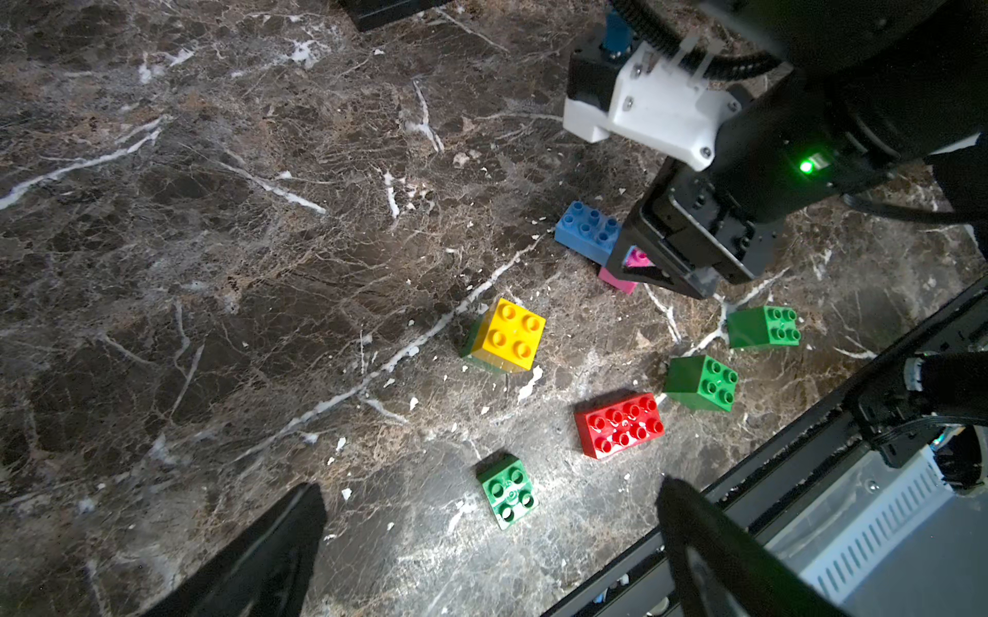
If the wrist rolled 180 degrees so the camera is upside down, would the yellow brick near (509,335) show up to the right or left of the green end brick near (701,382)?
right
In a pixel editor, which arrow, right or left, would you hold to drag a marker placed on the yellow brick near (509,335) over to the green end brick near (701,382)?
right
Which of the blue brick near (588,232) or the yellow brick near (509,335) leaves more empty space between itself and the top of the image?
the yellow brick
